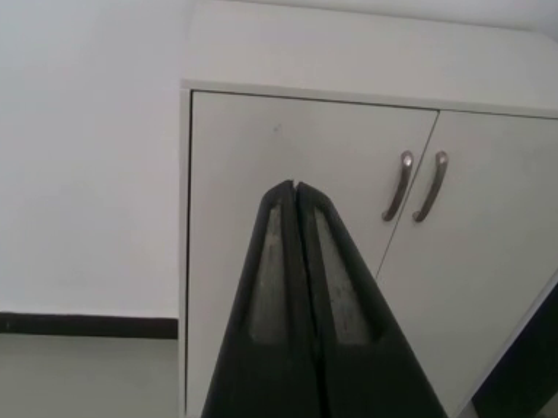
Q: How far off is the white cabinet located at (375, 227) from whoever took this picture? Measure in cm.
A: 53 centimeters
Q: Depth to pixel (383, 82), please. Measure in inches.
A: 18 inches
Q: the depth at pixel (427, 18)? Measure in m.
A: 0.65 meters
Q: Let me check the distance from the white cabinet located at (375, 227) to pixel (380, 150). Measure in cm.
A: 10 centimeters
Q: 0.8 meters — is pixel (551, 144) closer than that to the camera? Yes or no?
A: yes
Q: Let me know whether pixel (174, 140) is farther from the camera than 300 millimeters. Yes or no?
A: yes
